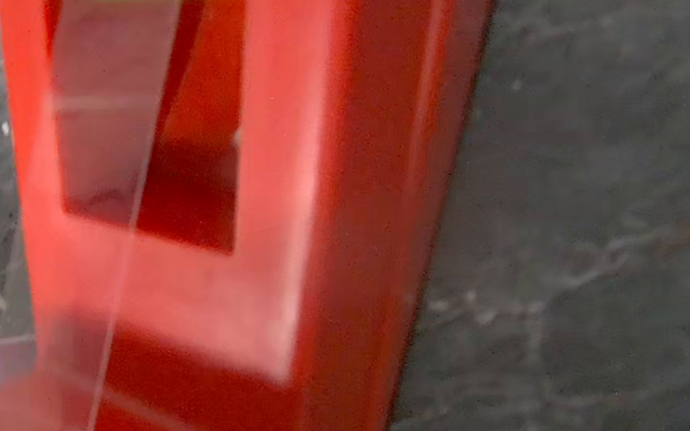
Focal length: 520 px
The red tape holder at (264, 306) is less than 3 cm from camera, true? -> no
